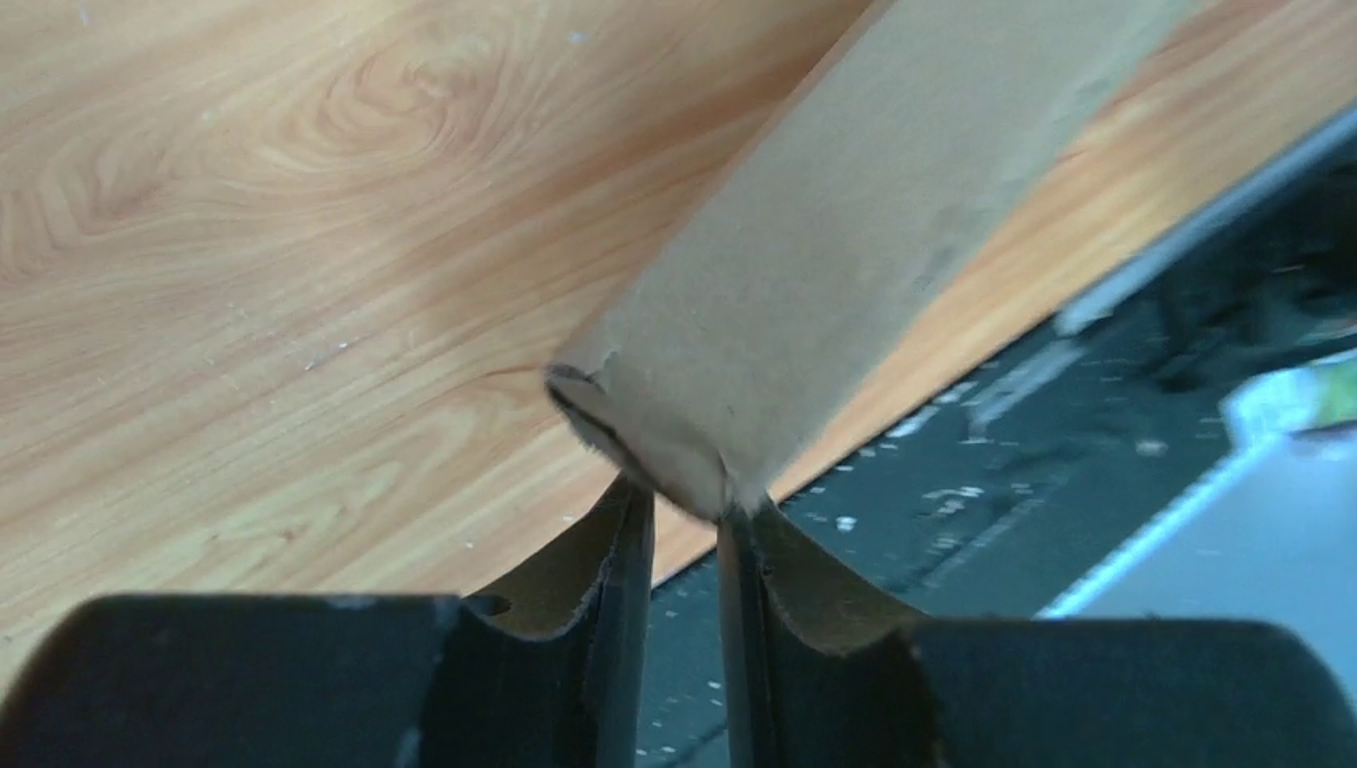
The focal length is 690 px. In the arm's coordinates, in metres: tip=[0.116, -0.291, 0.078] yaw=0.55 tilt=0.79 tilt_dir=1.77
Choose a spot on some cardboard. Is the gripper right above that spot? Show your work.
Cardboard: at (704, 376)
Spot straight below the gripper: (608, 411)
Offset right in the image ≈ -0.007 m, ignoring height (the point only appears right of the landing spot because of the viewpoint)
Offset up in the image ≈ 0.025 m
Image right, in the arm's axes = (cos(yaw), sin(yaw)) = (cos(0.55), sin(0.55)) = (0.853, 0.523)
Image up, in the arm's axes = (-sin(yaw), cos(yaw)) = (-0.523, 0.853)
Move = offset right × image right + offset up × image up = -0.007 × (0.853, 0.523) + 0.025 × (-0.523, 0.853) = (-0.019, 0.018) m
Target = tip + move = (0.116, -0.291) + (-0.019, 0.018) = (0.097, -0.273) m
Length of the move = √((-0.019)² + 0.018²) = 0.026 m
Lined up (within 0.02 m)? 0.026 ≥ 0.02, so no
